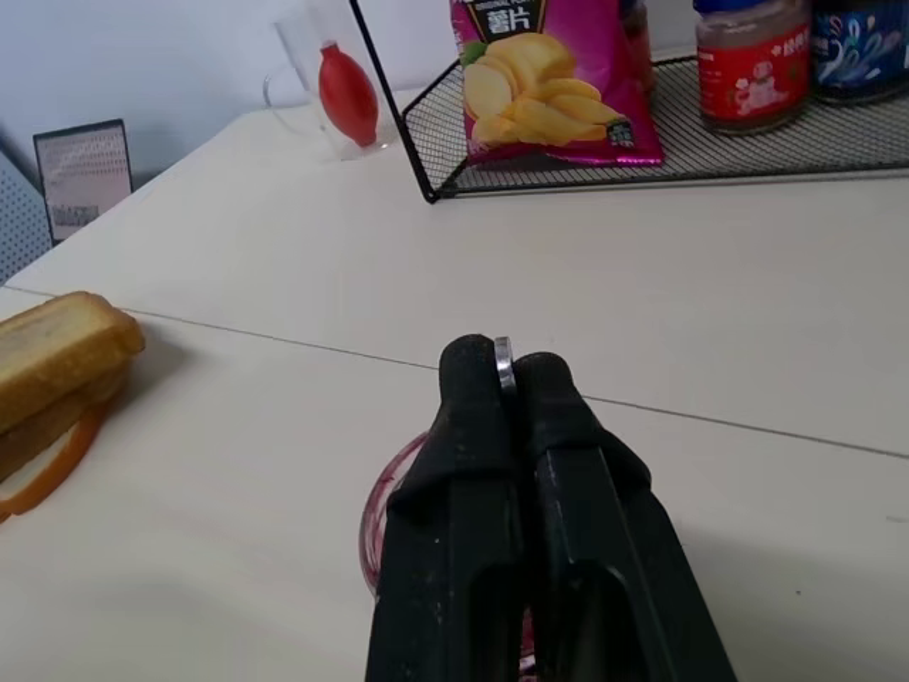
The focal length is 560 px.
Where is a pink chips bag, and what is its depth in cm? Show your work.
Location: (550, 85)
Edge pixels: (463, 82), (638, 82)
Size in the image = 638 − 463 = 175 px
Actual size ≈ 11.0 cm
Depth = focal length × actual size ÷ size in the image = 560 × 11.0 ÷ 175 = 35.2 cm
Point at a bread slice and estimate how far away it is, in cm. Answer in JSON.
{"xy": [71, 340], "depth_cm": 32.7}
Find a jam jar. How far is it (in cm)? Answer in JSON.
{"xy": [753, 41], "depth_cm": 31.0}
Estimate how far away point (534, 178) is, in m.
0.39
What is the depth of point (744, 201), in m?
0.30
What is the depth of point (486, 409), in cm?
7.9
